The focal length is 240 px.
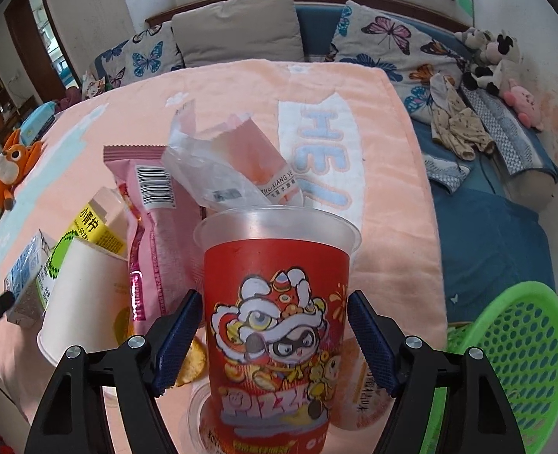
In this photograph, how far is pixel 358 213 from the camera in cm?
19.0

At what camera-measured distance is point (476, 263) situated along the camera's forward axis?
0.437 meters

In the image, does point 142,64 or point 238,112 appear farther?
point 142,64

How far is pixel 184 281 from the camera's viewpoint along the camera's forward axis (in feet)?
0.375

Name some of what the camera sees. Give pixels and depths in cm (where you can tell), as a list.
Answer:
- pink snack wrapper [157, 229]: 11.4 cm
- peach blanket [389, 175]: 20.8 cm
- green basket [517, 349]
- red plastic cup [277, 330]: 8.1 cm
- crinkly clear bag [211, 175]

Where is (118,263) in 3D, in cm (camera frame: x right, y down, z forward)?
(-9.5, 2.1, 11.6)

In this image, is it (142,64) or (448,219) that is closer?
(448,219)

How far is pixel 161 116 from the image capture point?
30.2 centimetres

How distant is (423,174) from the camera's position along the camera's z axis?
212 mm

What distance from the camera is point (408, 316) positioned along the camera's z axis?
0.143 m

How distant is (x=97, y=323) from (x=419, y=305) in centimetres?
21.2

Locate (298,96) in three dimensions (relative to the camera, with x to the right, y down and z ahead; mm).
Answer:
(27, -178, 291)

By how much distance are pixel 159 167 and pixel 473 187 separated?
0.804 m

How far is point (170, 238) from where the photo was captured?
0.117 metres

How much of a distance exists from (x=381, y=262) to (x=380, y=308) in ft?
0.117

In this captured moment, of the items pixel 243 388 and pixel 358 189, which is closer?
pixel 243 388

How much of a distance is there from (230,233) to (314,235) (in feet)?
0.109

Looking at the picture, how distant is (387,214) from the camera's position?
0.612ft
